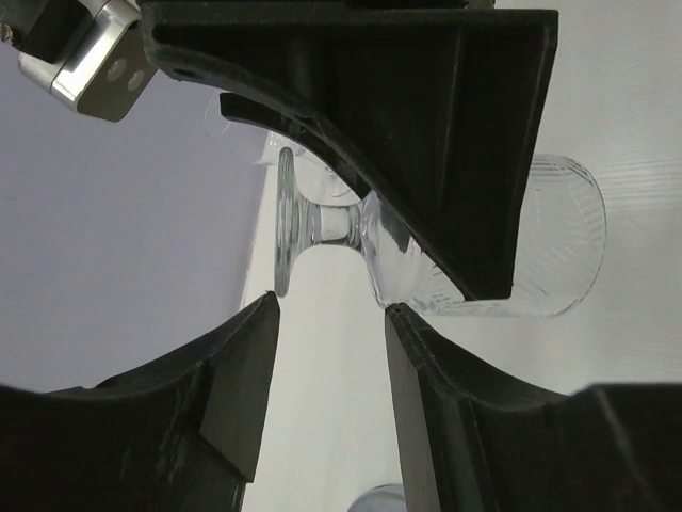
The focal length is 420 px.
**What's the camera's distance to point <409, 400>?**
9.8 cm

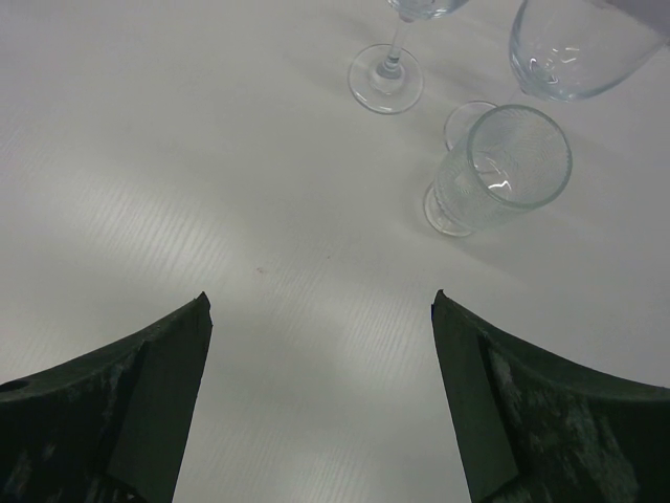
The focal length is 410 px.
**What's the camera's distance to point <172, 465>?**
11.3 cm

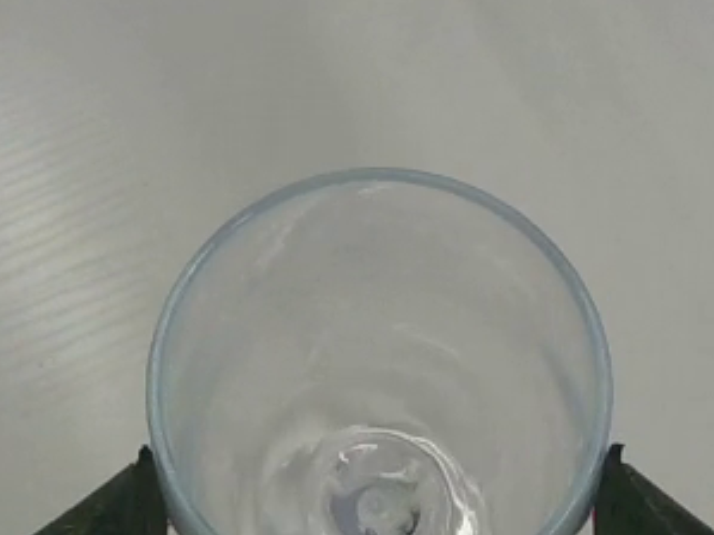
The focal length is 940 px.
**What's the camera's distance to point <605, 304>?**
39.9 cm

